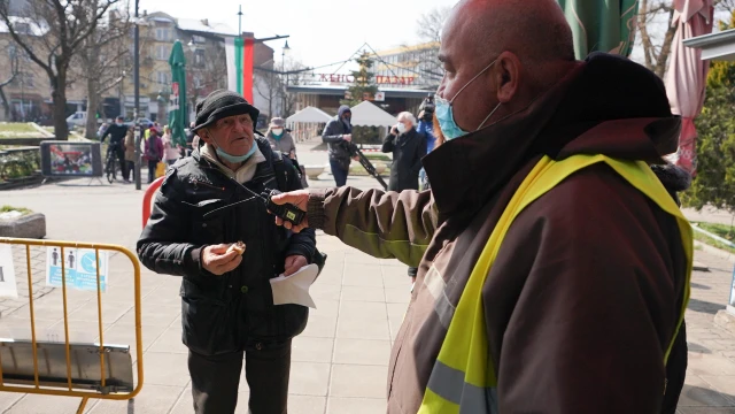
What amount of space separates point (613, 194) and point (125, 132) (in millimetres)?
18195

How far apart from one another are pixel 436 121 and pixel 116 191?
14.7 meters

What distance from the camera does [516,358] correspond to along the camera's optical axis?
1023mm

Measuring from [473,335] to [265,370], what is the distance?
1.91 m

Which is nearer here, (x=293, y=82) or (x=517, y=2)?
(x=517, y=2)

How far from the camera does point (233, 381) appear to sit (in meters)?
2.81

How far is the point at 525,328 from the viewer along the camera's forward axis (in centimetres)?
101

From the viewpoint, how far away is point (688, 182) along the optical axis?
294 centimetres

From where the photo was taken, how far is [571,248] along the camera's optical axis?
0.98 meters

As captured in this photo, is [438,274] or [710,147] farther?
[710,147]

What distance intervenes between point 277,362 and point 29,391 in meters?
1.74

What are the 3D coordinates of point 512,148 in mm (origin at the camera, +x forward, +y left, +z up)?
(1247, -314, 126)

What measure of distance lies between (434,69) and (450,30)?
167 feet

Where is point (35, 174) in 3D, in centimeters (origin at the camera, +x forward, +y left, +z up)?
(1700, 981, 97)

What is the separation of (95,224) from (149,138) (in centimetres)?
723

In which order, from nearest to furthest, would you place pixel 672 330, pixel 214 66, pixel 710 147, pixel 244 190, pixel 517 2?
pixel 672 330 < pixel 517 2 < pixel 244 190 < pixel 710 147 < pixel 214 66

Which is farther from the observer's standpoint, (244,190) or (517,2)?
(244,190)

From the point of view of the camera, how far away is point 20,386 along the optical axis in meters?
3.48

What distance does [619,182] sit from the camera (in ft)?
3.52

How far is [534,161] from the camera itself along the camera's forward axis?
1.22m

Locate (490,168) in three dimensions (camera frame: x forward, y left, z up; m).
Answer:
(1.28, -0.27, 0.09)

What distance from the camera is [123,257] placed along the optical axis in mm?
7773

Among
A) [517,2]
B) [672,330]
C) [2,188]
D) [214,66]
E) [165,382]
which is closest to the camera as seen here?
[672,330]
